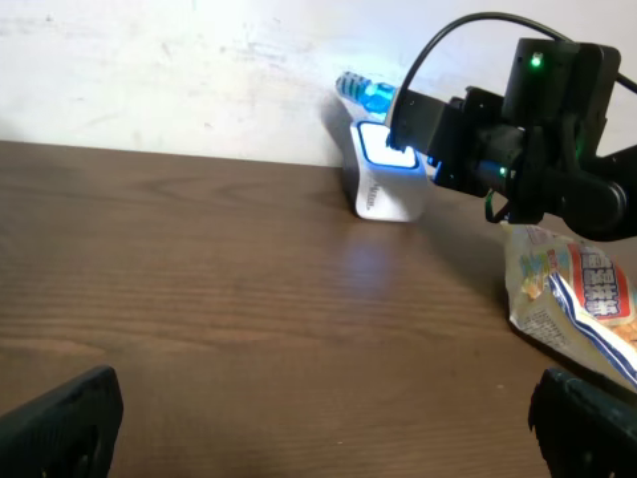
The nearer to the camera, of the scanner at pixel [384, 170] and the surface at [344, 129], is the scanner at pixel [384, 170].
A string stretched from the scanner at pixel [384, 170] to the bottle at pixel [362, 90] would measure 98 mm.
Along the camera's viewing axis, the surface at [498, 72] is 617 mm out.
Measured from the camera, the bottle at pixel [362, 90] is 504 mm away.
The z-distance from the camera to the surface at [384, 233] is 509 mm.
The distance from the camera to the surface at [270, 331] is 343 mm.
Taking depth into account, the surface at [344, 129] and the surface at [384, 233] are 190 mm apart.
The surface at [222, 302] and the surface at [401, 43] differ in depth, and the closer of them is the surface at [222, 302].
